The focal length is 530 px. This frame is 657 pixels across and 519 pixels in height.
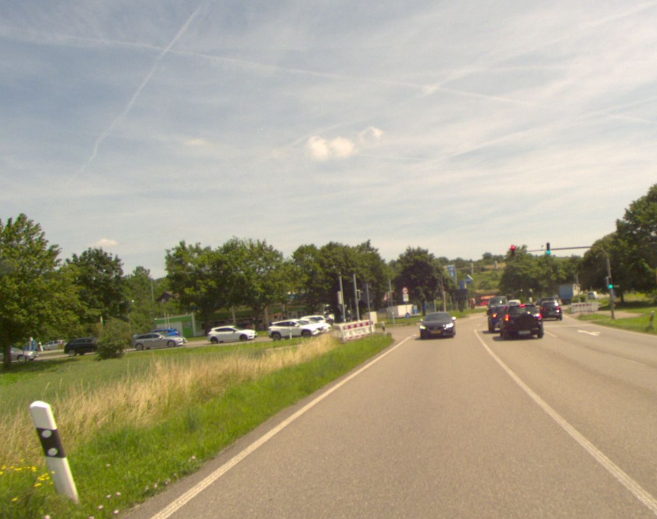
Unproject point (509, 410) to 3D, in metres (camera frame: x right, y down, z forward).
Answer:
(2.95, 2.43, 7.98)

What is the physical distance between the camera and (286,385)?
39.9ft

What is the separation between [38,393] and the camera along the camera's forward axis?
934 inches

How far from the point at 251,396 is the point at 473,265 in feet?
158

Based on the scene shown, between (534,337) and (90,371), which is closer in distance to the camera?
(534,337)

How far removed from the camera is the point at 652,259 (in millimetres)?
55704

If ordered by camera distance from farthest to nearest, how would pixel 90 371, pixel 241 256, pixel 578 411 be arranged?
pixel 241 256 → pixel 90 371 → pixel 578 411

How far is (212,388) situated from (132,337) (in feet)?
114

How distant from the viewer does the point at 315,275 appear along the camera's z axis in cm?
7359

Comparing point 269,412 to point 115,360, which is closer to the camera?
point 269,412

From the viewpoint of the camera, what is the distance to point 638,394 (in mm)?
8347

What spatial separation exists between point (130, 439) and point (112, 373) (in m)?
23.6

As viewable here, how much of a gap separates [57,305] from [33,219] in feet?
22.0

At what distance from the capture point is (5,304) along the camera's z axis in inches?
1706

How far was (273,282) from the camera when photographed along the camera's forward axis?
66019 millimetres

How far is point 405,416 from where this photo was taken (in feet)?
26.6

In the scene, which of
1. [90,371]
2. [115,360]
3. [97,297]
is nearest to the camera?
[90,371]

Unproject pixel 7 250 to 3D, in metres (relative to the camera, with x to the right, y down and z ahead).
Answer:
(-21.41, -0.26, 41.73)

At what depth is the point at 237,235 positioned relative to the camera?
70.5 metres

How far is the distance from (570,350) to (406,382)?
8.01 m

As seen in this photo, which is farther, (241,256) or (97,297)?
(241,256)

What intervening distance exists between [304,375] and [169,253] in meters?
58.1

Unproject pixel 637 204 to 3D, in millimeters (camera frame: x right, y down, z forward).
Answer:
(37334, -6751, 58946)
